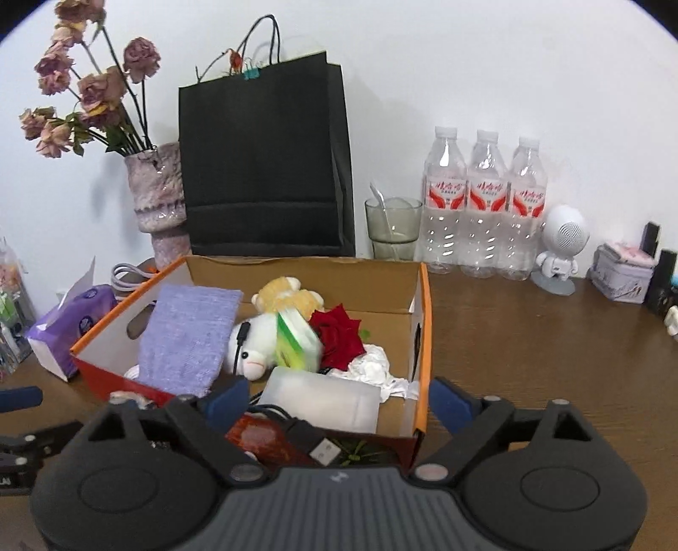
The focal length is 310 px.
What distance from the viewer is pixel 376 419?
0.206 meters

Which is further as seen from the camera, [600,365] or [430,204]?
[430,204]

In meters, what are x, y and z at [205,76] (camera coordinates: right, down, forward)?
(-0.239, -0.412, 0.416)

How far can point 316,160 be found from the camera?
0.369m

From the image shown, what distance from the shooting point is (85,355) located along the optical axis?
24.9 cm

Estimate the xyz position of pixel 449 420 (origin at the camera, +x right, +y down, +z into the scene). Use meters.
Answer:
(0.043, 0.045, 0.113)

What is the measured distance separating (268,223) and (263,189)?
0.050 m

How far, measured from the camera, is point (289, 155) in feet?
1.237

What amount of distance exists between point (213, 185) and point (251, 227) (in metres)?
0.090

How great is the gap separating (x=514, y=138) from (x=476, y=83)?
10.4cm

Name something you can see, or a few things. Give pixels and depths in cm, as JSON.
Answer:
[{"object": "cardboard box", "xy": [423, 339], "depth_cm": 23.6}, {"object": "blurred green packet", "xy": [296, 343], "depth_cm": 24.1}]

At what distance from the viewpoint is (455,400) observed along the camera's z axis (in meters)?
0.110

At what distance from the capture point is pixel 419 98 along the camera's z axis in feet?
1.283

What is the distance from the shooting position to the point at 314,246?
17.11 inches

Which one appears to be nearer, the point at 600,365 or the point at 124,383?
the point at 124,383

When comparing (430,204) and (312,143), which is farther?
(430,204)

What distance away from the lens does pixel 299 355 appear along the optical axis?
0.243 metres

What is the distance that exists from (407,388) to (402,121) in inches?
15.29
